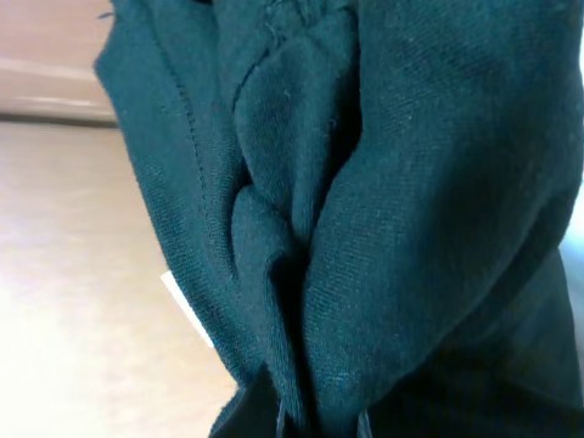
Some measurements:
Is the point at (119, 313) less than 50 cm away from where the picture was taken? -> Yes
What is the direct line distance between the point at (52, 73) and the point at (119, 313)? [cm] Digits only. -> 17.5
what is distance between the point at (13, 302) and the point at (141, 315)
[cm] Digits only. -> 8.4
